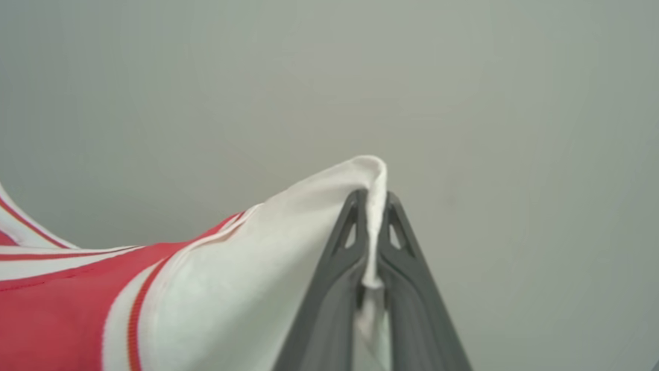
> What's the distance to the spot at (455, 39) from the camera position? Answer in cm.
34 cm.
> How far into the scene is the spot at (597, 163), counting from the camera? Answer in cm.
34 cm.
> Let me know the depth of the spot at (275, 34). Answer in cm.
38 cm.
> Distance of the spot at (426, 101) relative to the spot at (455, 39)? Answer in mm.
66 mm.
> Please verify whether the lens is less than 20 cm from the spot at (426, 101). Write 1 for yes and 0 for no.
0
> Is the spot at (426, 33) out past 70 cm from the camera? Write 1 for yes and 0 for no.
0
